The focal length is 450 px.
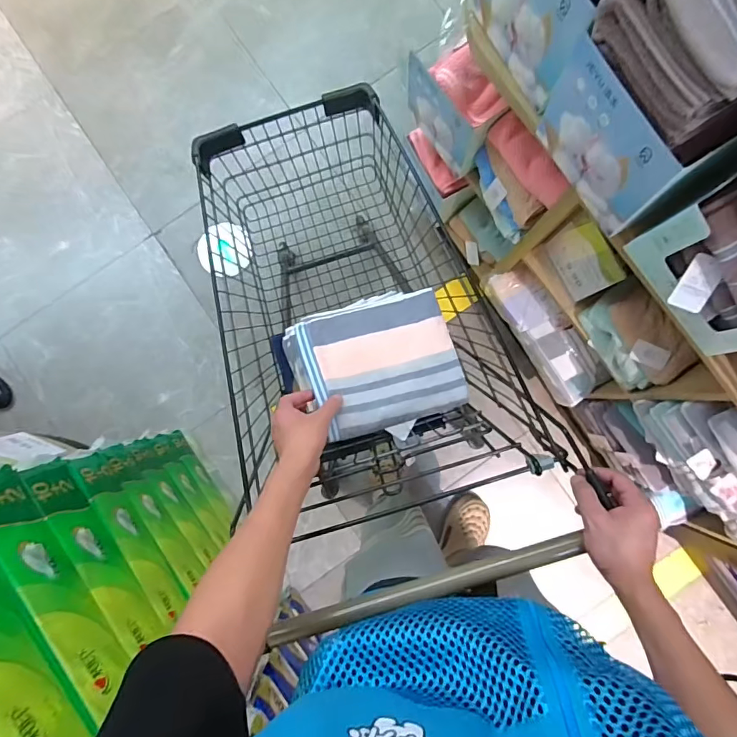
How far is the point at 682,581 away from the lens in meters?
1.43

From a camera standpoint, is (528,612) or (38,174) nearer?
(528,612)

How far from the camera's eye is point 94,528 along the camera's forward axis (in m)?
0.78

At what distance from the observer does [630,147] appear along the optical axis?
53.4 centimetres

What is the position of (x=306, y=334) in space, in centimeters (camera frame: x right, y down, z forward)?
(-9.6, -5.3, 69.5)

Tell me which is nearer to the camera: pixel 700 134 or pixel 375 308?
pixel 700 134

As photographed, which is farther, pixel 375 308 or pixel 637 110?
pixel 375 308

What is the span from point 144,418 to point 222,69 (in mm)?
1263

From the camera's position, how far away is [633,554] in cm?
47.5

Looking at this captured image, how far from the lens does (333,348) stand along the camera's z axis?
0.69 metres

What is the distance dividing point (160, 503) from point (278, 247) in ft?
2.13

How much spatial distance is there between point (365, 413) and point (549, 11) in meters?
0.58

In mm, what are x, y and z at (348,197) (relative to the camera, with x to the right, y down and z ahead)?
(-44, -385, 1006)

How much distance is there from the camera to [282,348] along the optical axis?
2.948ft

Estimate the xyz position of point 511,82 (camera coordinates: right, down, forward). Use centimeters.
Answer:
(22.6, -45.3, 70.8)

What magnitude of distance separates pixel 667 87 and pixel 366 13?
4.778 ft

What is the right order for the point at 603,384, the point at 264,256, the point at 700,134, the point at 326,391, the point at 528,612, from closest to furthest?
1. the point at 528,612
2. the point at 700,134
3. the point at 326,391
4. the point at 264,256
5. the point at 603,384

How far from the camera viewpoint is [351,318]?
27.63 inches

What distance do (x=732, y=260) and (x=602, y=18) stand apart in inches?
12.24

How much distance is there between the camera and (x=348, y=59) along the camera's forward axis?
4.974 feet

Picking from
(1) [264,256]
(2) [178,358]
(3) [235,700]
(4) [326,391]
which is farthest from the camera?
(2) [178,358]

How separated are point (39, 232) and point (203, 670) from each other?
1719mm

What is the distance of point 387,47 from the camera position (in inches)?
60.49
